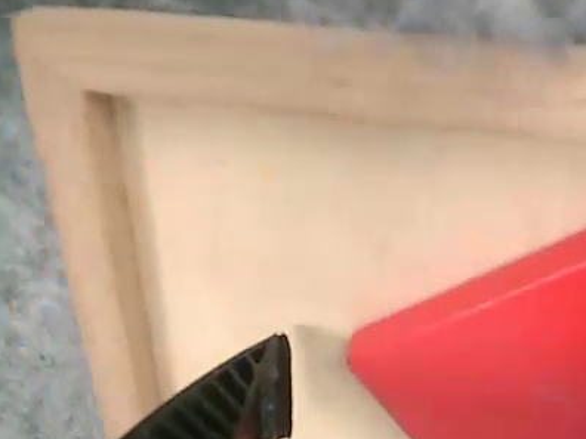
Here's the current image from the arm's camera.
What is the distance between the camera and the nearby tray wall located at (373, 62), in centimetres? No need to be exact.
roughly 10 cm
What is the distance between the camera and the red triangle located at (551, 388), in centimetres? No need to be exact.
roughly 12 cm
What is the distance between the camera and pixel (148, 345), in centimetres? No need to be exact.
roughly 14 cm
What is the distance between the camera and pixel (341, 398), in centimetres? No need to be exact.
roughly 14 cm
What is the distance between the camera and pixel (227, 18), in centimetres? No need to be exact.
roughly 11 cm
